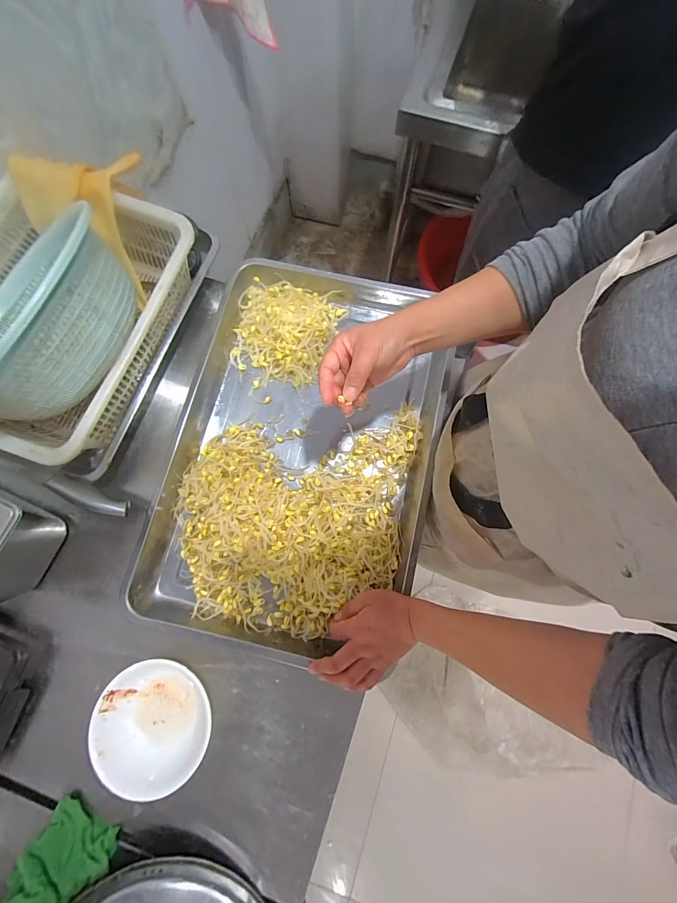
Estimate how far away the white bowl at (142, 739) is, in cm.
45.5
